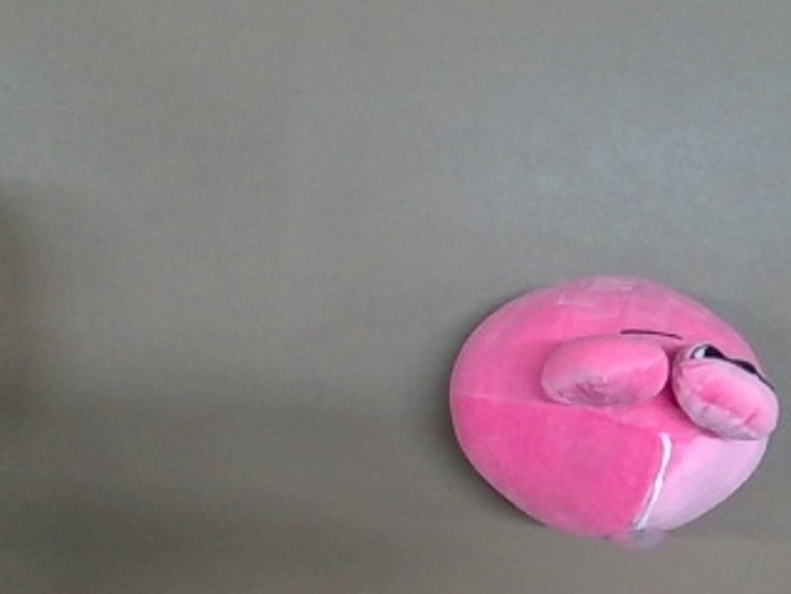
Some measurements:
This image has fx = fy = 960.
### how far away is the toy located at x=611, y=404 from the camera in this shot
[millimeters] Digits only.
477

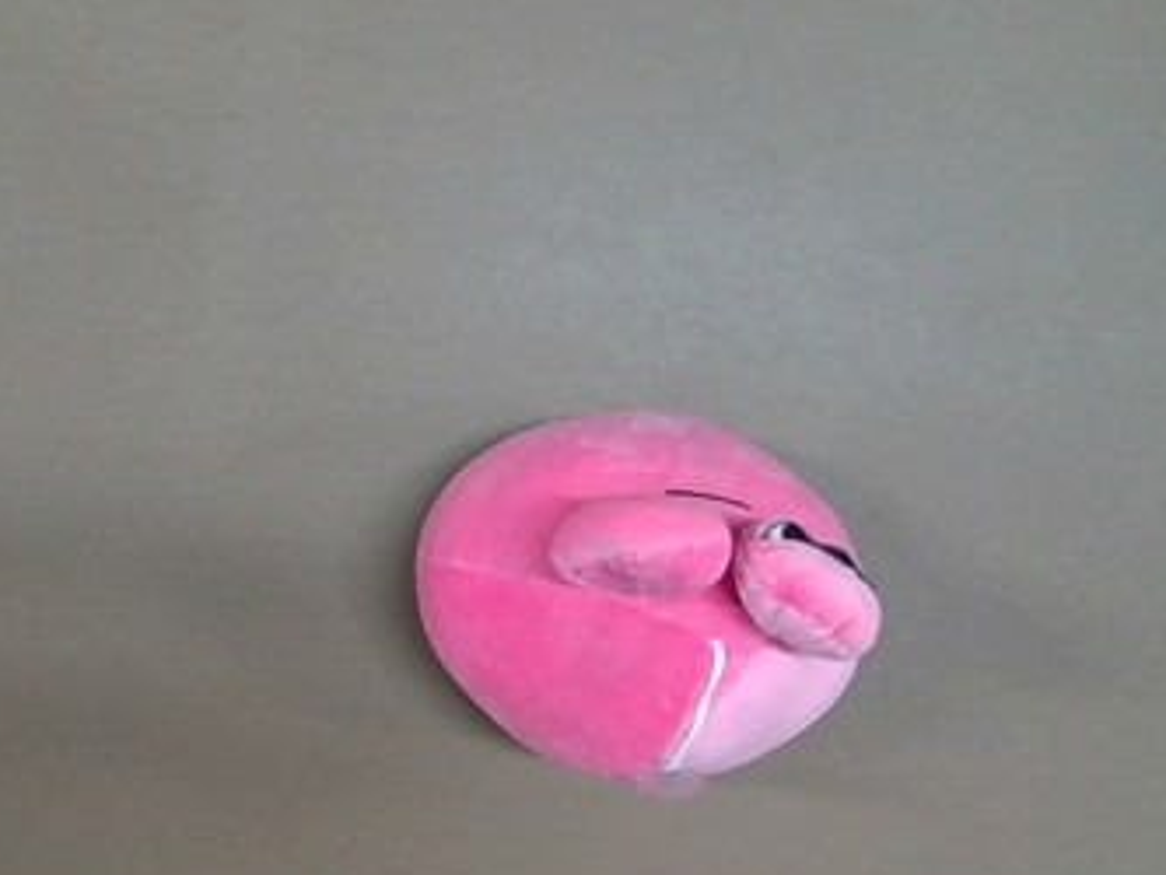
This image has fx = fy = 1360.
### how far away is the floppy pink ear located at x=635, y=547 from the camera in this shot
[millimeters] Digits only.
453

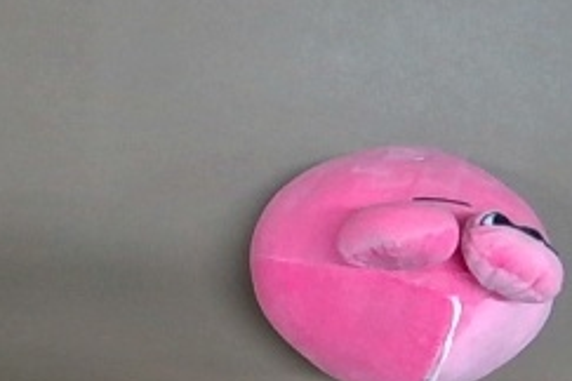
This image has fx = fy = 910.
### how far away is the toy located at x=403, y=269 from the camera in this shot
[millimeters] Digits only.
473

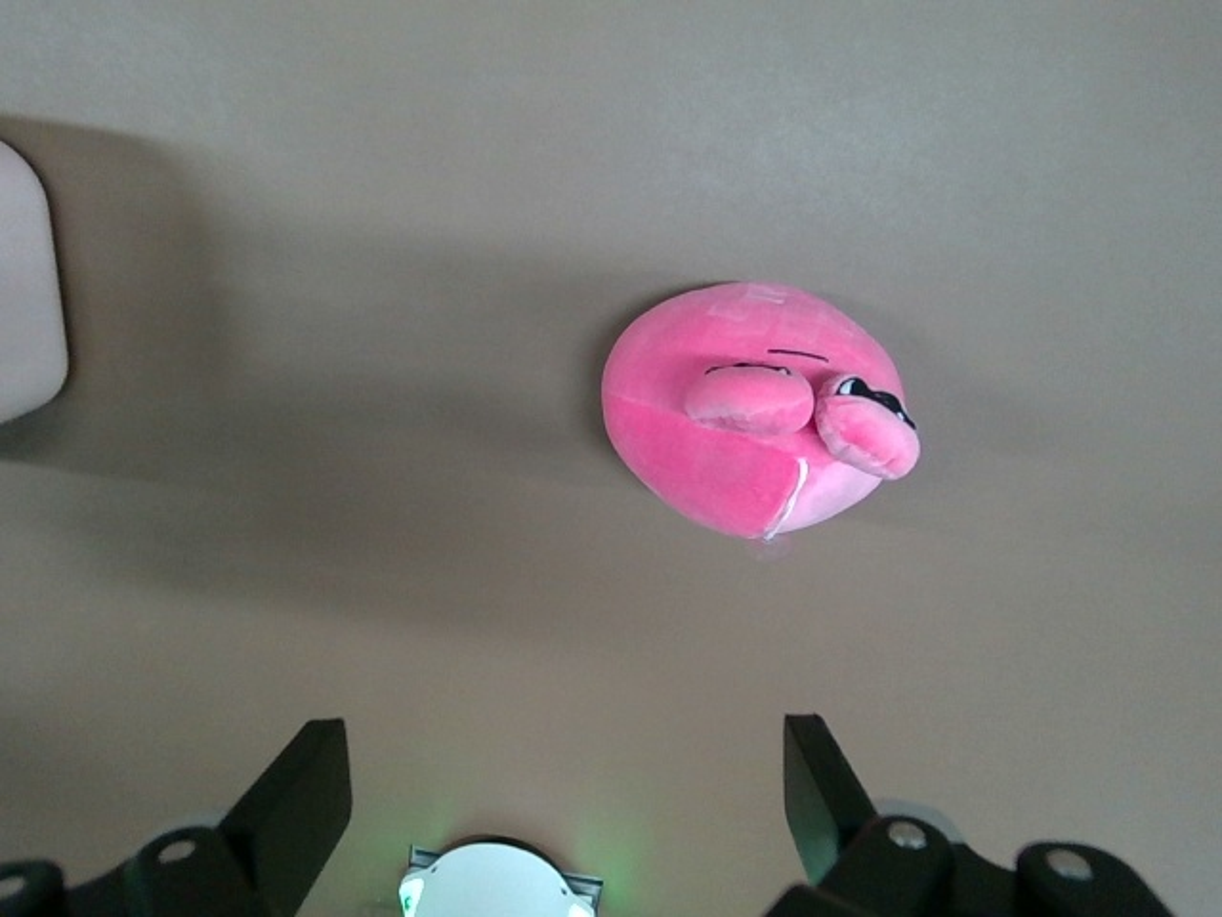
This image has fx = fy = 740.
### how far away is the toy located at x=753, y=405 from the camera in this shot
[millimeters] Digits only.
338

